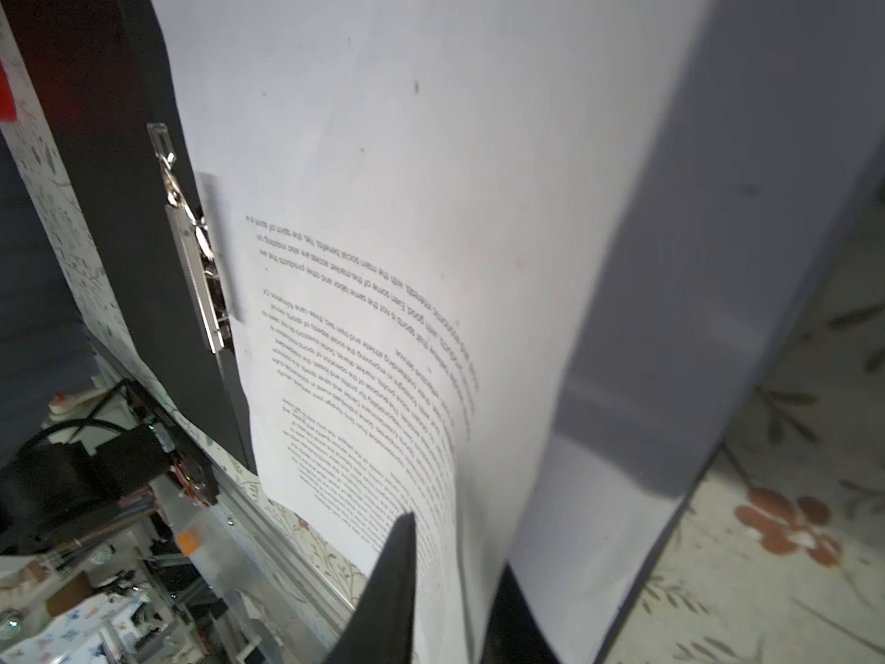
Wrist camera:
how much distance between gripper fingers and the sheet at (419, 146)
(A) 9.3 cm (B) 14.4 cm (C) 22.4 cm
(A) 9.3 cm
To point the jaws dead-on at the metal spine clip at (187, 222), how much should they move horizontally and vertically in the gripper's frame?
(A) left: 11.3 cm, then down: 5.0 cm (B) right: 11.3 cm, then down: 5.0 cm (C) left: 11.3 cm, then up: 5.0 cm (D) right: 11.3 cm, then up: 5.0 cm
(C) left: 11.3 cm, then up: 5.0 cm
Question for the scene: gripper goes 22 cm ahead in its facing direction — is the metal spine clip at (187, 222) still beyond it?
(A) Yes (B) No
(B) No
